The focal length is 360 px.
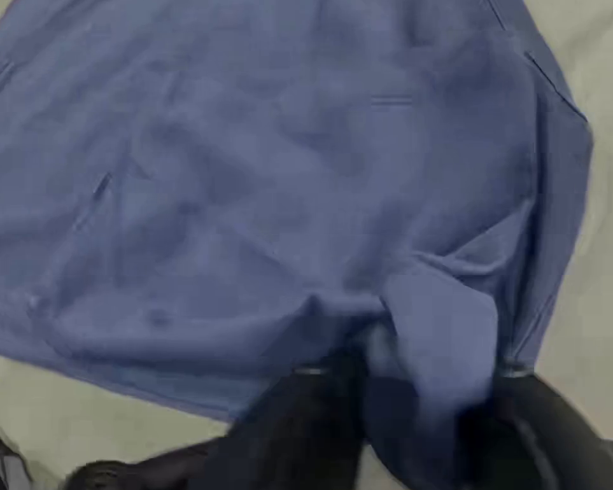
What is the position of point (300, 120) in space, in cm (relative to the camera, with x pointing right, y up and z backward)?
(-0.4, 4.9, -14.1)

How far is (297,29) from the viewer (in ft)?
0.51

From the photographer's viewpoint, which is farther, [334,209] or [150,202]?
[150,202]

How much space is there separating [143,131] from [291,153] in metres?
0.08

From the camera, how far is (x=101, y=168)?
167 millimetres

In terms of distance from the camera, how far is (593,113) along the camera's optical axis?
114mm

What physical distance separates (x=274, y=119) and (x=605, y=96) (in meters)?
0.15

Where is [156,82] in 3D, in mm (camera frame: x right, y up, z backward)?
(-84, 80, -172)

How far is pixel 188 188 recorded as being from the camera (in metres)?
0.15

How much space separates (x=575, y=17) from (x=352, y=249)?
0.17 metres

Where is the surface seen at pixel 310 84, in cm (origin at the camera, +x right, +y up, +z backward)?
(-0.1, 6.7, -14.4)

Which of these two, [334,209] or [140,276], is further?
[140,276]

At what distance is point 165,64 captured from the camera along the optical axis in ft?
0.57

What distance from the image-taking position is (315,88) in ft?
0.47

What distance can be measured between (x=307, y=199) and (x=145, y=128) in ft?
0.31

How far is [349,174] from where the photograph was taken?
0.13 m

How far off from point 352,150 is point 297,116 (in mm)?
29

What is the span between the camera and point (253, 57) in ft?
0.52

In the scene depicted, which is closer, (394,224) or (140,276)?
(394,224)

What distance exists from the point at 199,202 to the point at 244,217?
0.93 inches

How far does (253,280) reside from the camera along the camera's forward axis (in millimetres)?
130
